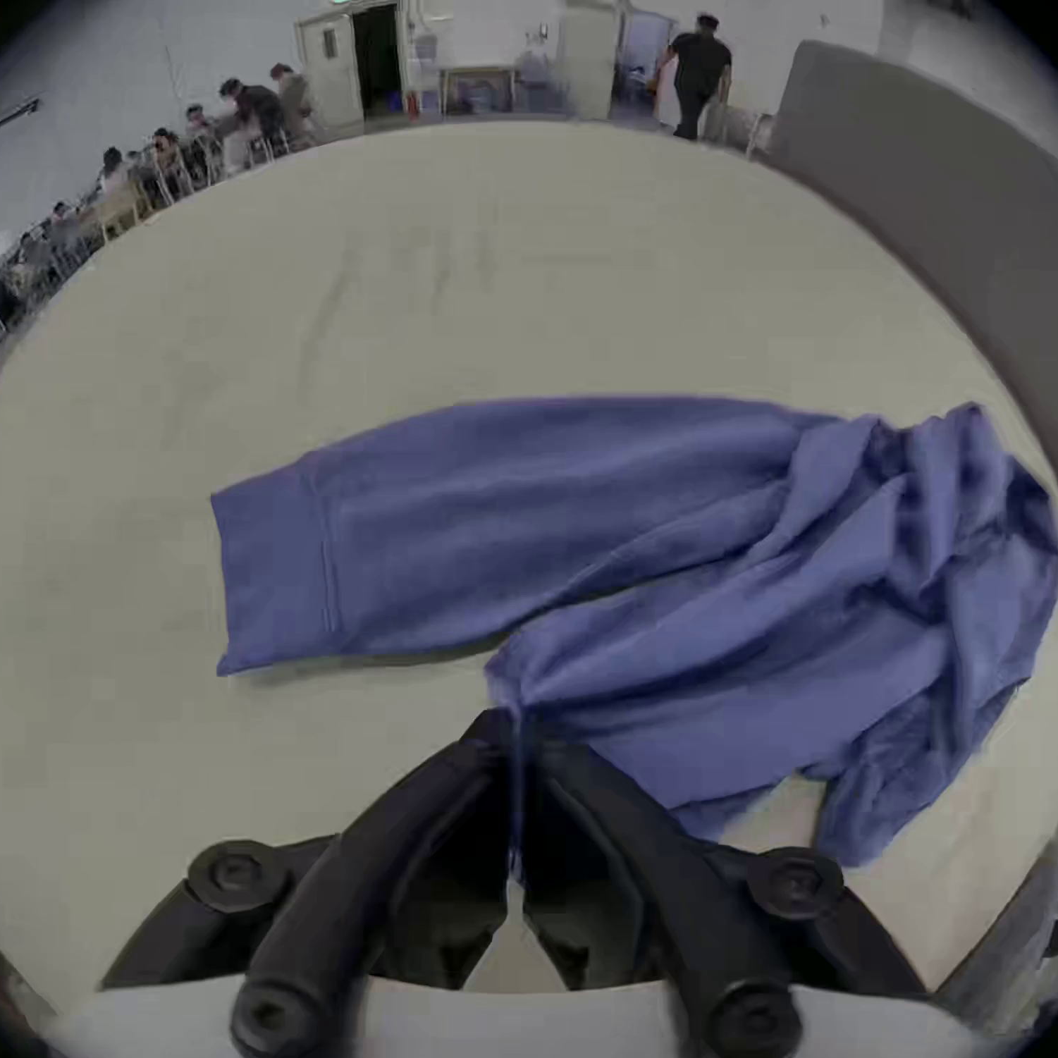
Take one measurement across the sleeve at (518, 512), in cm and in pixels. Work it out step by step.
Real span ≈ 9.4 cm
Endpoints: (506, 401), (530, 613)
Apparent span = √((530 − 506)² + (613 − 401)²) = 213 px
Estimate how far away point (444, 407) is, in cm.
18.0
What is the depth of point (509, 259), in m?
0.248
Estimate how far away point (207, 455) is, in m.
0.170
